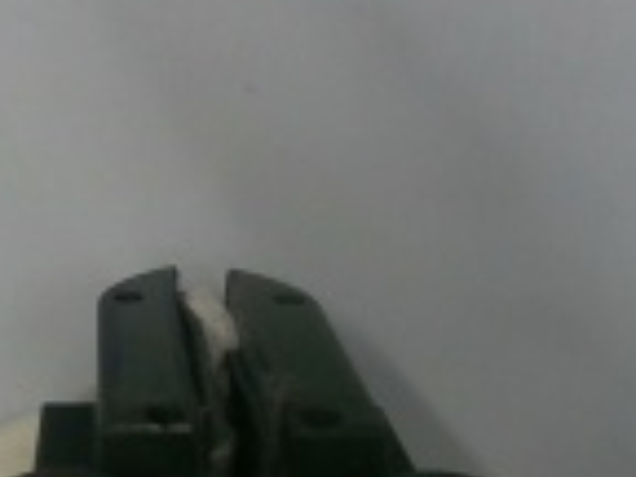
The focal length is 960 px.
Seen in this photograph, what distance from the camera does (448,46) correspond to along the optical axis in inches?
5.05

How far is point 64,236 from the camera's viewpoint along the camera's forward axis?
111mm

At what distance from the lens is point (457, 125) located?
124mm

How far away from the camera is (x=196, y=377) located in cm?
8.6

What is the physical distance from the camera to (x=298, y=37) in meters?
0.125

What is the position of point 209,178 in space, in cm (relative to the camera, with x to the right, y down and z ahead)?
(-1.3, -0.7, 11.7)

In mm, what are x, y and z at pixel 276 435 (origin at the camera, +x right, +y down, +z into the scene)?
(-4, 16, 79)

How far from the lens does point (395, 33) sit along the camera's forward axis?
0.128 metres

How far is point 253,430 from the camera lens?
0.278ft

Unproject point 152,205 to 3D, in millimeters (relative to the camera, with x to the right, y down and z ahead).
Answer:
(-20, -4, 114)

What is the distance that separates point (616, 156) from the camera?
0.414 ft

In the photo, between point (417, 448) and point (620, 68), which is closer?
point (417, 448)

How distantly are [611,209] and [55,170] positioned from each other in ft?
0.217

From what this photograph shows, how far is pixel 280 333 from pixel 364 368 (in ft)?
0.049

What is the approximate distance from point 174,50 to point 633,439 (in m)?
0.070

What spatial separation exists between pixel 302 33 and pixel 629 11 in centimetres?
4.1

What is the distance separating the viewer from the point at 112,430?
0.076m

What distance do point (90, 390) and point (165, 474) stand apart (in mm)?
14

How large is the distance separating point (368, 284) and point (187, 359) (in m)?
0.033
